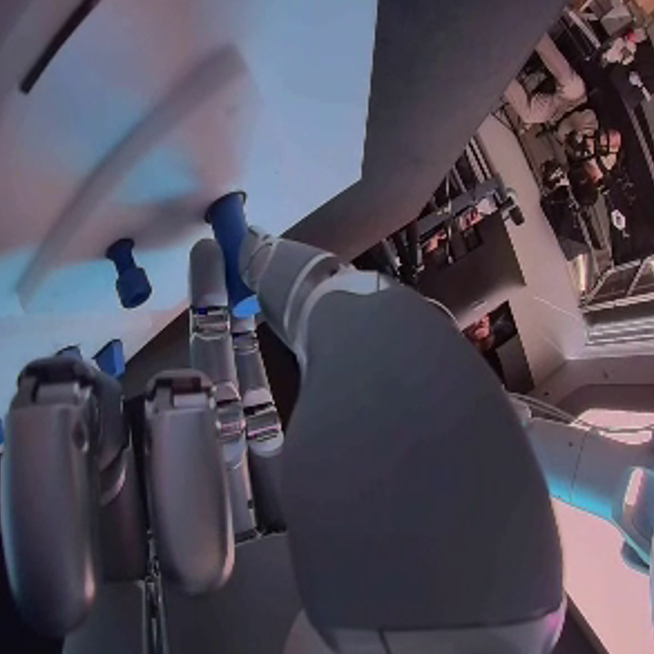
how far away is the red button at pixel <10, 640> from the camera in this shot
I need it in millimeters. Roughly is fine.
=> Not in the image.
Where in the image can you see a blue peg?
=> <226, 237>
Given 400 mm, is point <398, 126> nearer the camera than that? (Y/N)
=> Y.
